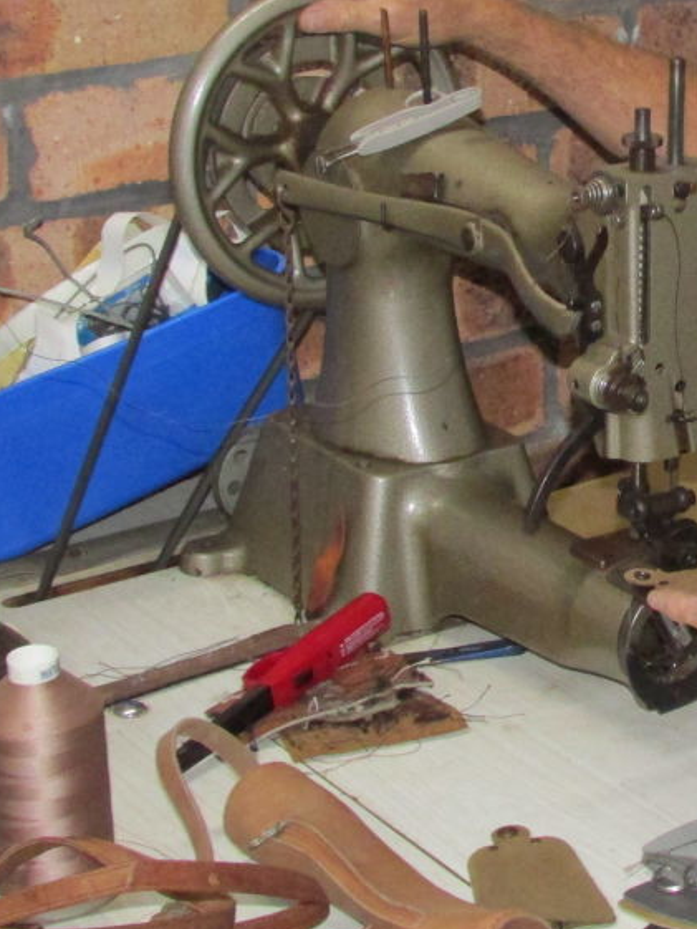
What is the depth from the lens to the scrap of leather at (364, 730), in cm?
156.4
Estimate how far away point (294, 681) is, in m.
1.60
